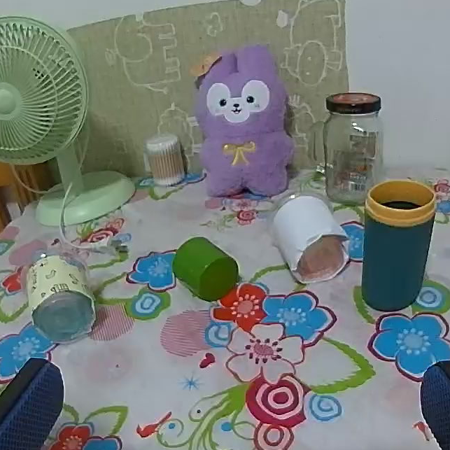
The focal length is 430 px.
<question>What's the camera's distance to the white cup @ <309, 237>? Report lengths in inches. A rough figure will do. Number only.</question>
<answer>16</answer>
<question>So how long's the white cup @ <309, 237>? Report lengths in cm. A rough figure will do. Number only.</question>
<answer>9</answer>
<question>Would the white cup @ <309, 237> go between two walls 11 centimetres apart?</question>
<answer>yes</answer>
